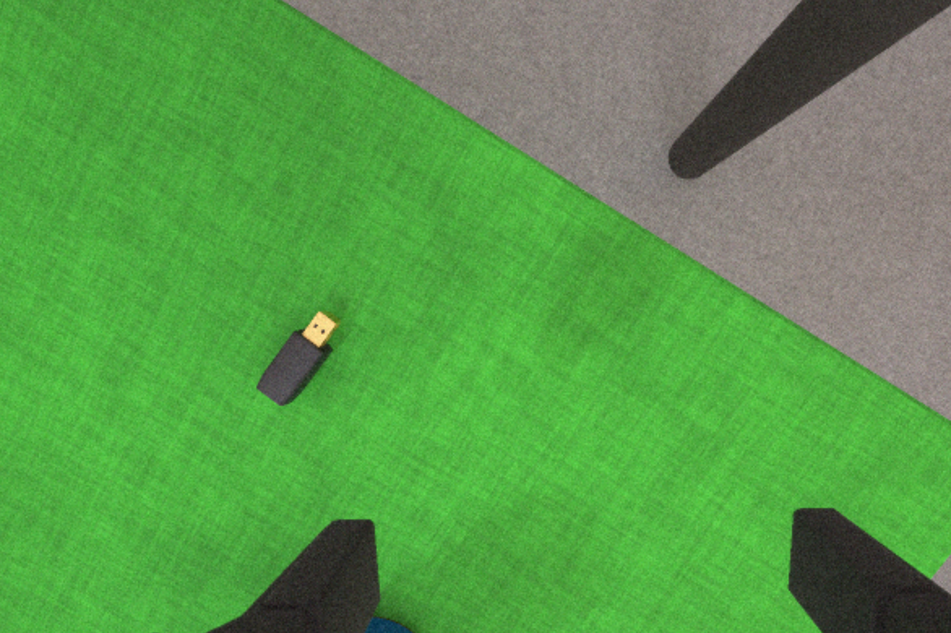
[request] Say how the jaws should travel, in their own frame, to arrive at the plug. I need it in cm. Just the number. Use signs: + is right and down and forward.
[reply] (-10.5, -3.6, 7.7)
[request] What is the forward (approach-axis) distance from the jaw tips to the spot at pixel column 659, row 546 in cm? Just the number.
[reply] 8.3
[request] Camera distance of the spot at pixel column 335, row 503 in cm? Just the number.
[reply] 21.3
